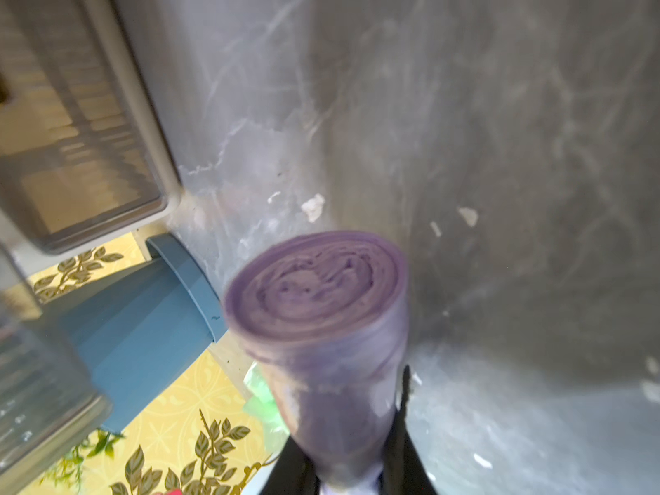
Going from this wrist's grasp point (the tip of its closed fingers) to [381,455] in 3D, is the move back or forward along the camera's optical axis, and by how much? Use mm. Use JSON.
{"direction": "back", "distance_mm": 22}

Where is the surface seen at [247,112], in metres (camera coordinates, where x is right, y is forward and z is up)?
(-0.032, 0.110, 0.049)

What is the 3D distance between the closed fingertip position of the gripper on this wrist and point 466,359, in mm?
43

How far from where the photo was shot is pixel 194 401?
1.976 feet

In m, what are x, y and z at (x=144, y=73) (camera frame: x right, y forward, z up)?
(-0.105, 0.163, 0.092)

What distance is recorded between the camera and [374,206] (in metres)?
0.086

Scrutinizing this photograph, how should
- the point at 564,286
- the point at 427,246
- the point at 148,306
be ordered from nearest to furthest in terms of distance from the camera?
the point at 564,286
the point at 427,246
the point at 148,306

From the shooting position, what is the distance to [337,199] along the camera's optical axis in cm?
9.7

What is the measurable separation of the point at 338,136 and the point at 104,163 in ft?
0.525

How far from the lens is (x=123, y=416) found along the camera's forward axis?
0.262m

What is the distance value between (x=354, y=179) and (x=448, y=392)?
8.2 cm

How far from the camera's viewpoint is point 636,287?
0.050 meters

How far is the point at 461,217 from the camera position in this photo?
2.68 inches

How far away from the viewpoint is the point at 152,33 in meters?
0.133

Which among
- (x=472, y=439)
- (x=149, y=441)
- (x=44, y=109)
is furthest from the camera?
(x=149, y=441)

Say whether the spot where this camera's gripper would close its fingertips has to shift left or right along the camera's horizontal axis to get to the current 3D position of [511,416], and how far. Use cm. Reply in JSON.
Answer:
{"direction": "right", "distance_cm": 5.4}

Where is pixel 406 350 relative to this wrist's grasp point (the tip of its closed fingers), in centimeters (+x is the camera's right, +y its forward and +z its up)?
(2.6, 1.6, 1.2)

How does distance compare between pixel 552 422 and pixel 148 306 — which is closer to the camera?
pixel 552 422

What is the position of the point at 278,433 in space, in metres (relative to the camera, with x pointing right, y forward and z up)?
(-0.049, 0.269, -0.166)

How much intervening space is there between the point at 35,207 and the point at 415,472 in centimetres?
21.2

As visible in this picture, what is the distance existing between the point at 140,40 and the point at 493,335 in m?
0.199

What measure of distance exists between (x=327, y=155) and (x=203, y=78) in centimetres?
7.2

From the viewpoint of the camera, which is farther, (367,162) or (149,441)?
(149,441)

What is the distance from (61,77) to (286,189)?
0.409ft

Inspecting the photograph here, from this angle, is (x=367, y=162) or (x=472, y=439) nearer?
(x=367, y=162)

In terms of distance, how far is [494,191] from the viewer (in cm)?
6.0

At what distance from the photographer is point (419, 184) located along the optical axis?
2.84 inches
